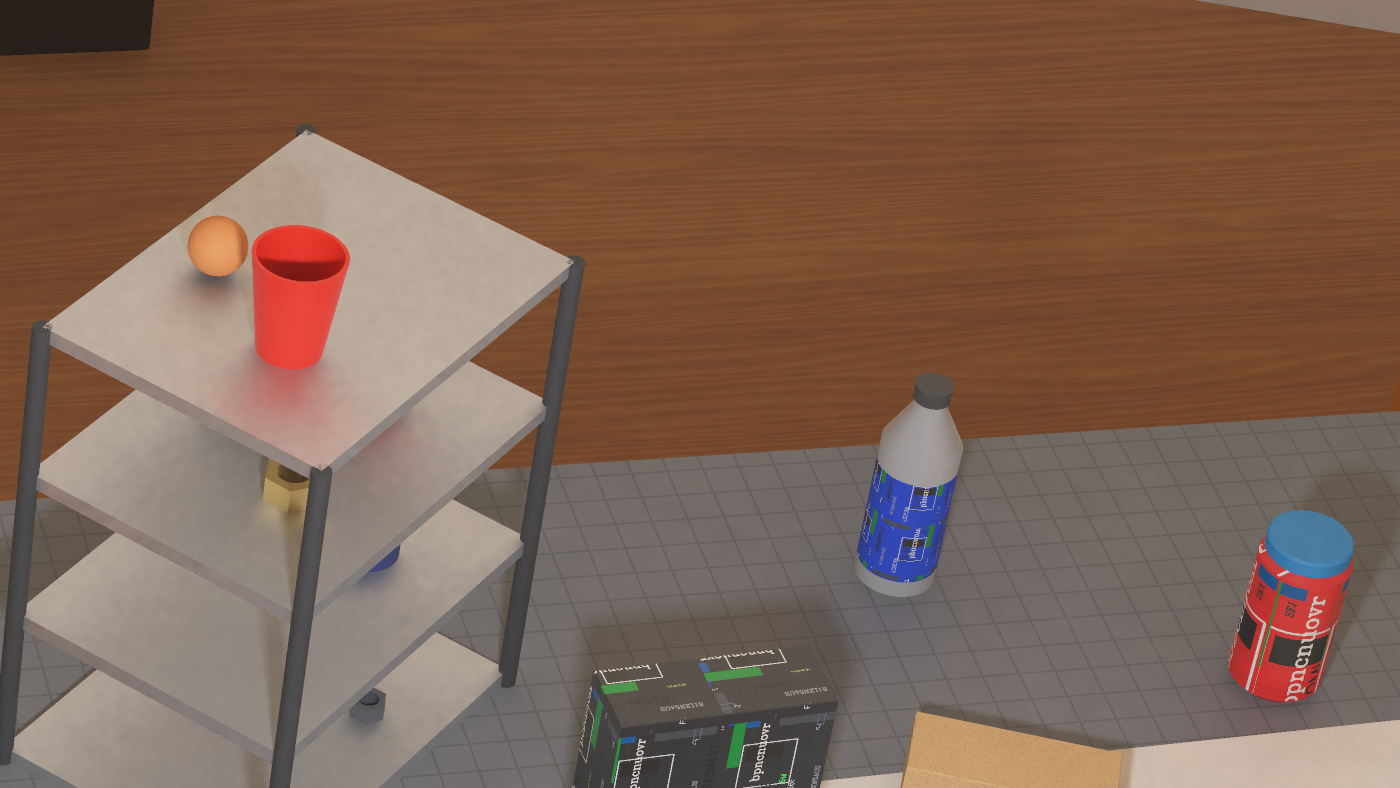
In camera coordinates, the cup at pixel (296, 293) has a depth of 373 cm.
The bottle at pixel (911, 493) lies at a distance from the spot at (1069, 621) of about 18 cm.
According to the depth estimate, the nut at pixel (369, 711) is 408 cm from the camera.
